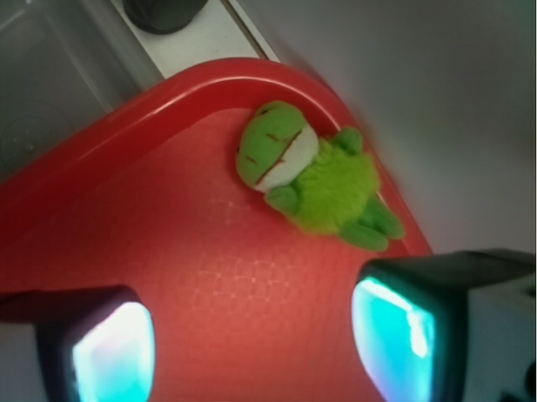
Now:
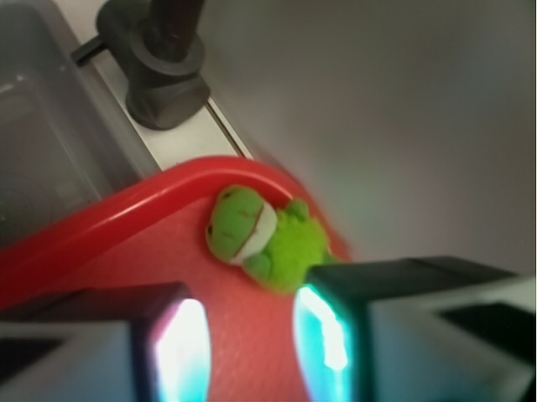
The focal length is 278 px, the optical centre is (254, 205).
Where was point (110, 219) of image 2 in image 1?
[104, 143]
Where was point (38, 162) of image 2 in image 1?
[55, 86]
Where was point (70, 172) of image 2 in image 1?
[86, 93]
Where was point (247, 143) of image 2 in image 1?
[271, 41]
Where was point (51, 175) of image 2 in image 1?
[69, 98]
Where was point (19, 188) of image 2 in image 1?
[41, 115]
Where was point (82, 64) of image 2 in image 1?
out of view
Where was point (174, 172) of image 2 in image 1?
[174, 82]
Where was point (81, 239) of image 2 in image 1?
[80, 165]
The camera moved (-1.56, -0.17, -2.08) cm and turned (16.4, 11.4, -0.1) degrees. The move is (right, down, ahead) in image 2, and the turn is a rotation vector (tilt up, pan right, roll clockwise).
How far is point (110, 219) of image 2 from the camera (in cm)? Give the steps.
In image 1: (104, 143)
Lens distortion: small
Corrected for the turn = (104, 143) rotated by (-16.4, -11.4, 0.1) degrees = (28, 221)
Shift in x = 28 - 110 = -82 px
Pixels from centre = 28 - 254 = -226 px
Depth = (focal length * move right - pixels from centre * move ahead) / shift = (278 * (-1.56) - (-226) * (-2.08)) / (-82) = (-433.68 - 470.08) / (-82) = -903.76 / (-82) = 11.0 cm
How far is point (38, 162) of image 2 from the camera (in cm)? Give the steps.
In image 1: (55, 86)
Lens distortion: too large to triangulate
Estimated depth ≈ 17.1 cm
